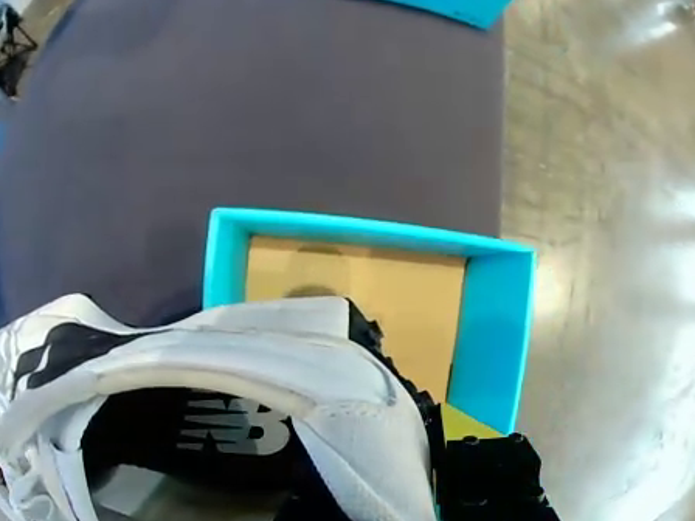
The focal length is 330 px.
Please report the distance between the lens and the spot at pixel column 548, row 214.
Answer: It's 1293 millimetres away.
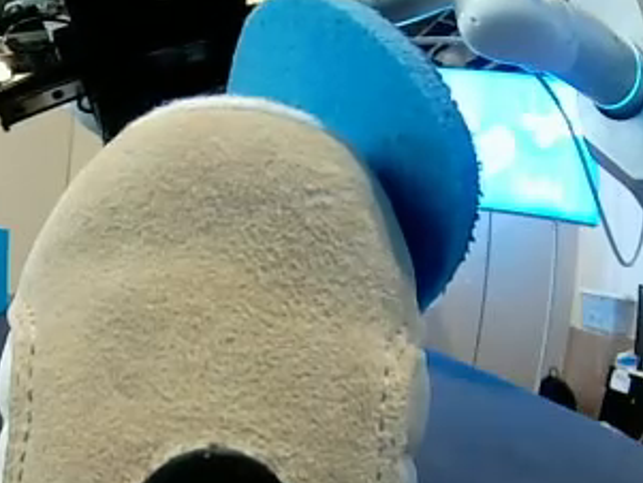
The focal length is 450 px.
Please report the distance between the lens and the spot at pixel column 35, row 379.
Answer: It's 59 millimetres away.
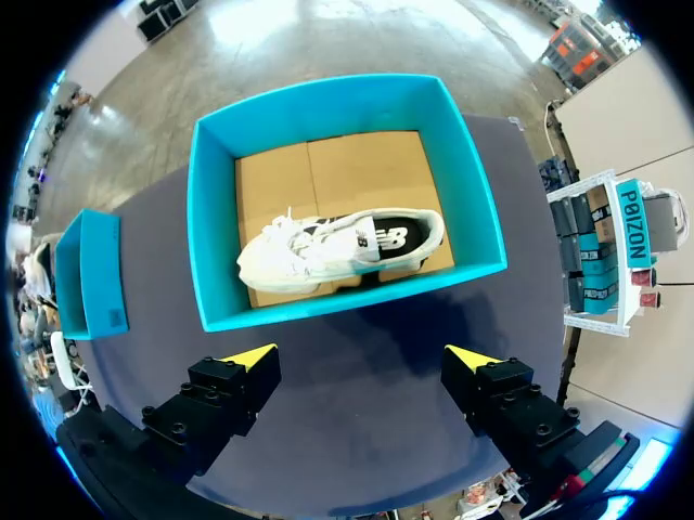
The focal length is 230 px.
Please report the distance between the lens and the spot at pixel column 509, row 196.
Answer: It's 395 millimetres away.
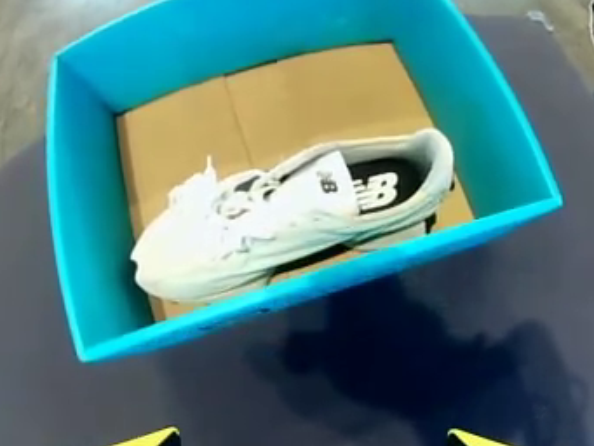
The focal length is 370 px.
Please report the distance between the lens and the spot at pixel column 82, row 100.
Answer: It's 329 millimetres away.
